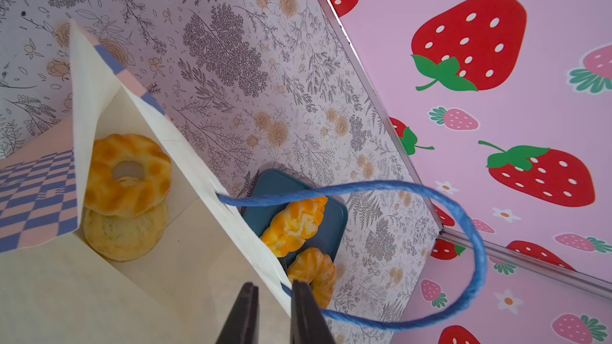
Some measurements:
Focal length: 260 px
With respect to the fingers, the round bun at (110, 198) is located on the left.
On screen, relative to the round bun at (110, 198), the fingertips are lower.
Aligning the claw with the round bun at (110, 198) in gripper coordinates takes 18 cm left and 9 cm down.
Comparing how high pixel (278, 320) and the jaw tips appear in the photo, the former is lower.
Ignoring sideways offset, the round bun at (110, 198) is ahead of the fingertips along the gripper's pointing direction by 17 cm.
